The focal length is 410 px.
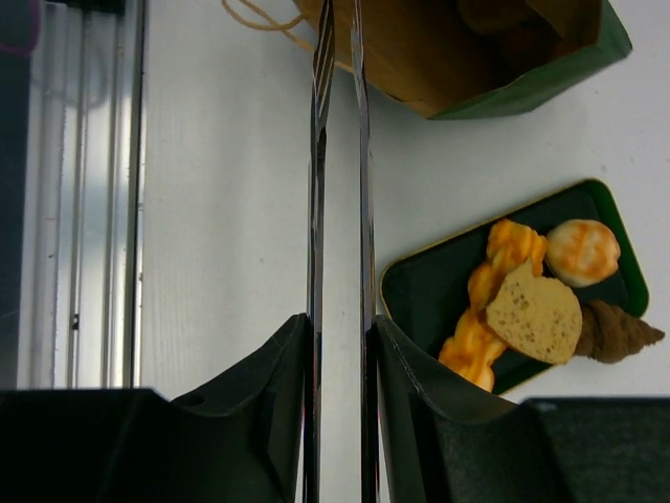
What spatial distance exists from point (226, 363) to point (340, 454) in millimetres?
151

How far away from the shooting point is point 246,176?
42.1cm

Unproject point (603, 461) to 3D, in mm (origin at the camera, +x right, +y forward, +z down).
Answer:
(20, 31, 15)

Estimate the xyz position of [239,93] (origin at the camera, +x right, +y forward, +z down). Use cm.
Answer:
(-10.8, 42.4, -17.0)

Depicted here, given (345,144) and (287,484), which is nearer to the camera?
(287,484)

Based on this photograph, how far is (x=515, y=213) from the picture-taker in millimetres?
480

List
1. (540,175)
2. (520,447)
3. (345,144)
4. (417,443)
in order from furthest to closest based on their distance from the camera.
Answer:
(540,175) > (345,144) > (417,443) > (520,447)

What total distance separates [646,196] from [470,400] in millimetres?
591

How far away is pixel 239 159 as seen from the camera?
16.55 inches

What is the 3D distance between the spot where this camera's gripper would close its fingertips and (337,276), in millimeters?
286

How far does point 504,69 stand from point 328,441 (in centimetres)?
42.8

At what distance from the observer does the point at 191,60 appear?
1.364 ft

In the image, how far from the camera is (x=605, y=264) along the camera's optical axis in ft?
1.466

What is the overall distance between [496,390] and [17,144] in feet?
1.754

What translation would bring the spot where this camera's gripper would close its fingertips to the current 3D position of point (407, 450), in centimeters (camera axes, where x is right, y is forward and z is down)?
(1.4, -6.8, 2.0)

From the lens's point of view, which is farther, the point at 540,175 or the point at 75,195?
the point at 540,175

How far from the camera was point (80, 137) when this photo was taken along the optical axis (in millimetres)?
386

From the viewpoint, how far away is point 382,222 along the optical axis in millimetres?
449

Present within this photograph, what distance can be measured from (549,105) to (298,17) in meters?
0.316

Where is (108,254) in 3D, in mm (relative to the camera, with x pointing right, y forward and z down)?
(-221, 385, -4)

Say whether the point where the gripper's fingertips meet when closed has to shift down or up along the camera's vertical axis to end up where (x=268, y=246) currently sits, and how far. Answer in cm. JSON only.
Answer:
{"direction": "up", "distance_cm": 2.9}

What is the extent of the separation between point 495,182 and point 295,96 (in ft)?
0.813

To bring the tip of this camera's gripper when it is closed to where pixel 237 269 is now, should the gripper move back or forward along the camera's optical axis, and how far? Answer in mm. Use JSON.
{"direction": "forward", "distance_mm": 264}

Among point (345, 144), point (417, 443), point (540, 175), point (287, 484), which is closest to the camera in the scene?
point (417, 443)

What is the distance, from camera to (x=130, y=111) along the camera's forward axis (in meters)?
0.398

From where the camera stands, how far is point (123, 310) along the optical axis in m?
0.385

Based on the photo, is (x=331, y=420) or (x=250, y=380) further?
(x=331, y=420)
